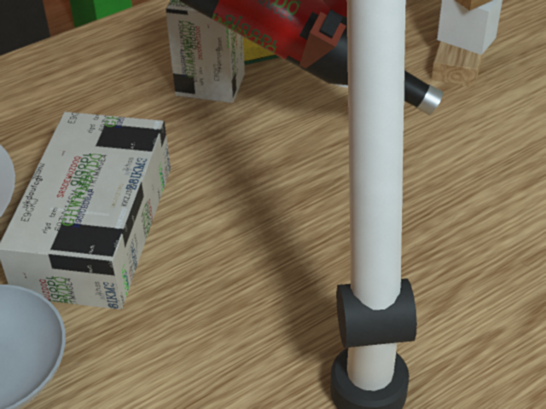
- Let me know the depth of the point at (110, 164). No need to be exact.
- 105 cm
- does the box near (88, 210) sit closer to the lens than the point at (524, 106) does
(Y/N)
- Y
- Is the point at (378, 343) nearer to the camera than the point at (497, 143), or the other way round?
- the point at (378, 343)
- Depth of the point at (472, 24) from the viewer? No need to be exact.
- 123 cm
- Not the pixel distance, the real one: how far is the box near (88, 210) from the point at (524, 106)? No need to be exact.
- 57 cm
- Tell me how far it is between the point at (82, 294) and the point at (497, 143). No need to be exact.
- 53 cm
